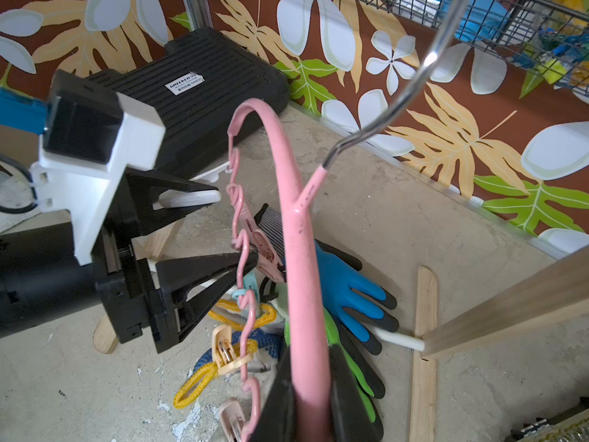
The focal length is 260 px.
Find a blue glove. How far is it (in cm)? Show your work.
Pixel: (340, 277)
Opposite edges: (331, 315), (366, 278)
Size in pixels = √((366 − 331)² + (315 − 278)²) = 51 px
Physical size ≈ 6.7 cm
Distance = focal length × physical size ÷ size in pixels = 260 × 6.7 ÷ 51 = 34.2 cm
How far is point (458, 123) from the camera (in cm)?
44.2
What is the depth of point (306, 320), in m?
0.080
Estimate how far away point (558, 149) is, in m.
0.381
